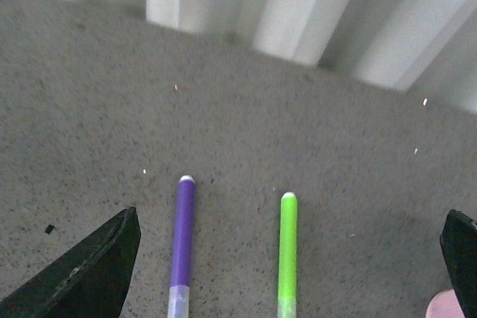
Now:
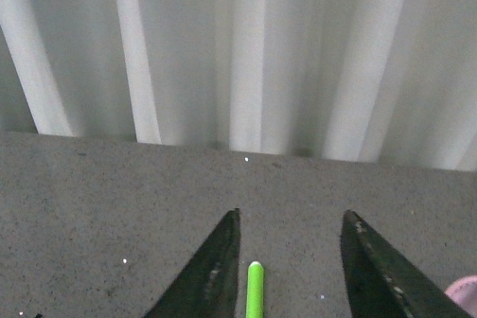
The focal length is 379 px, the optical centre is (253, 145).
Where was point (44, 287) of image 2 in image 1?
[52, 193]
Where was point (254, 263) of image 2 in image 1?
[288, 193]
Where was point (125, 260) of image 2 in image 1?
[145, 172]
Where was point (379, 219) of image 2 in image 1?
[410, 158]
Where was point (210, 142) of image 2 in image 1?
[228, 33]
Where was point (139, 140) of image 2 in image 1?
[150, 18]
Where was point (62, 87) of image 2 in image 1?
out of view
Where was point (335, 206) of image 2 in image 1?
[368, 137]
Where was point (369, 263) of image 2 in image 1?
on the gripper
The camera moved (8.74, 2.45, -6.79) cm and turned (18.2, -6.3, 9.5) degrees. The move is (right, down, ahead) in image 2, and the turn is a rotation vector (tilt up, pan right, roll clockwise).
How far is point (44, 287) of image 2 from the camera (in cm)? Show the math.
Same point in image 1: (52, 193)
Lens distortion: small
Corrected for the turn = (52, 193) rotated by (-18.2, 6.3, -9.5) degrees = (106, 351)
Parallax in y = 351 - 287 = 64 px
Pixels from centre = 351 - 145 = 206 px
Depth = (focal length * move down - pixels from centre * move ahead) / parallax = (379 * 2.45 - 206 * (-6.79)) / 64 = (928.55 - (-1398.74)) / 64 = 2327.29 / 64 = 36.4 cm
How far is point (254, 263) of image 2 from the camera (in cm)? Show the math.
Same point in image 1: (288, 193)
Lens distortion: small
Corrected for the turn = (288, 193) rotated by (-18.2, 6.3, -9.5) degrees = (355, 316)
Parallax in x = 355 - 254 = 101 px
Pixels from centre = 355 - 253 = 102 px
Depth = (focal length * move right - pixels from centre * move ahead) / parallax = (379 * 8.74 - 102 * (-6.79)) / 101 = (3312.46 - (-692.58)) / 101 = 4005.04 / 101 = 39.7 cm
